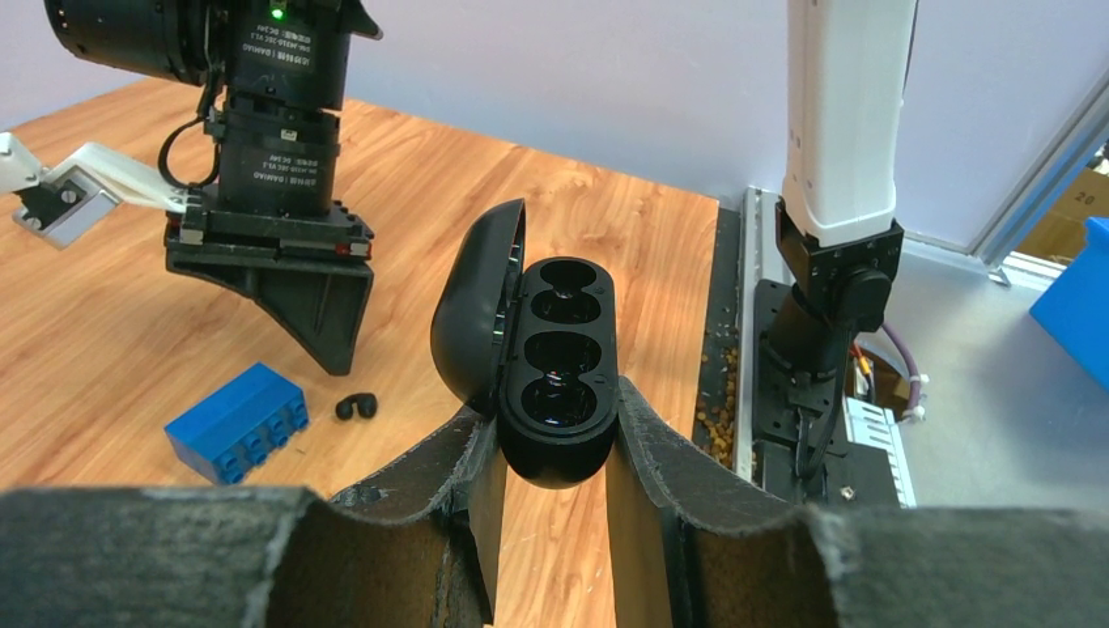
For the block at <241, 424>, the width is 0.05 meters.
